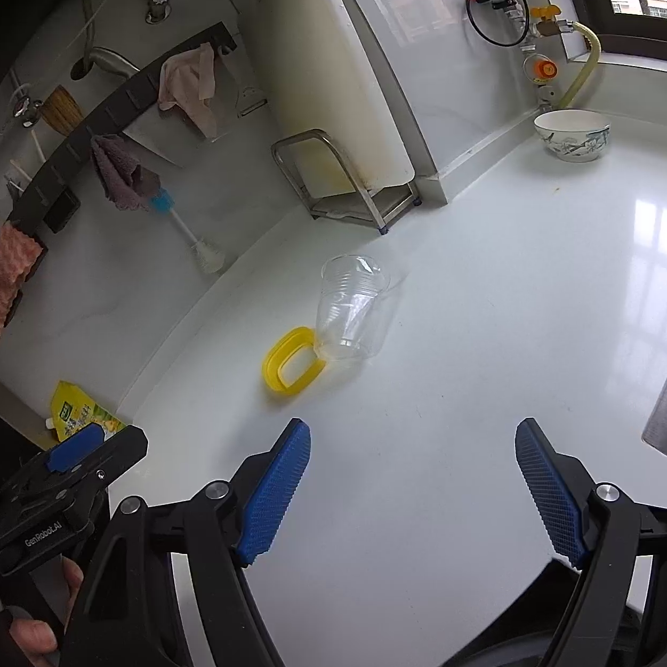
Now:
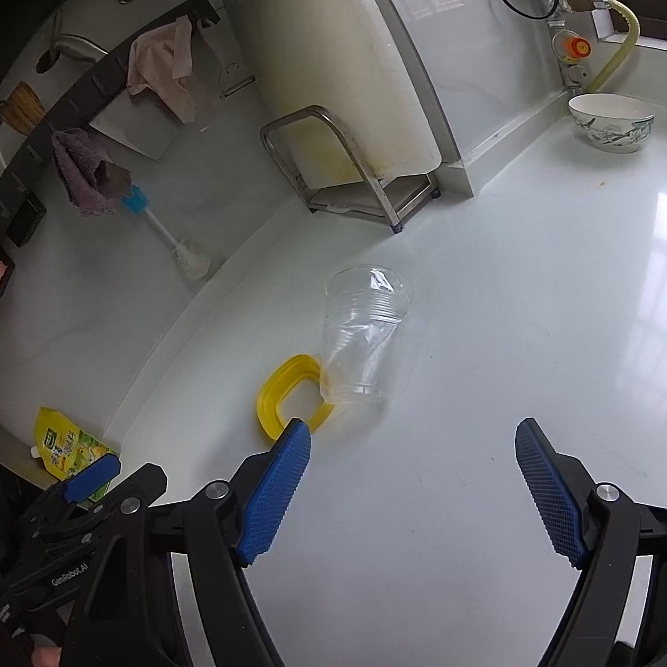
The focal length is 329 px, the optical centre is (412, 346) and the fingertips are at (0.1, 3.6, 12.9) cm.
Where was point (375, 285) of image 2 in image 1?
[359, 269]
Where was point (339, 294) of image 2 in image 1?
[332, 276]
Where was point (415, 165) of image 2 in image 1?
[394, 177]
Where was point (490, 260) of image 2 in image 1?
[456, 253]
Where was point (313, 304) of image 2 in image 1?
[311, 289]
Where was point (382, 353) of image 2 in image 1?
[364, 320]
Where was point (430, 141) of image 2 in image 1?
[404, 157]
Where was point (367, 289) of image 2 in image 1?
[353, 272]
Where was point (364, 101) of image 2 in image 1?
[354, 127]
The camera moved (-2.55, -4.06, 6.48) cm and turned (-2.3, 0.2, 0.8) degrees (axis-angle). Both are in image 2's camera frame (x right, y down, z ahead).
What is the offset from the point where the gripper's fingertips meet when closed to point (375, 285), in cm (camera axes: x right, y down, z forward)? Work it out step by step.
Match in image 1: (359, 269)
Lens distortion: too large to triangulate
Depth ~ 23.7 cm
Right of the camera ~ -2.8 cm
Down from the camera ~ -4.5 cm
Offset = (right, down, depth) - fingertips = (-2.8, -4.5, 23.7) - (0.1, 3.6, 12.9) = (-2.9, -8.1, 10.8) cm
Is that point where the fingertips would close? no
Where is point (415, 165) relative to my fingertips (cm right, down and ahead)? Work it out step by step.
Match in image 1: (394, 177)
Lens distortion: too large to triangulate
Depth ~ 25.5 cm
Right of the camera ~ 0.2 cm
Down from the camera ~ -15.8 cm
Offset = (right, down, depth) - fingertips = (0.2, -15.8, 25.5) - (0.1, 3.6, 12.9) = (0.1, -19.4, 12.6) cm
Is that point where the fingertips would close? no
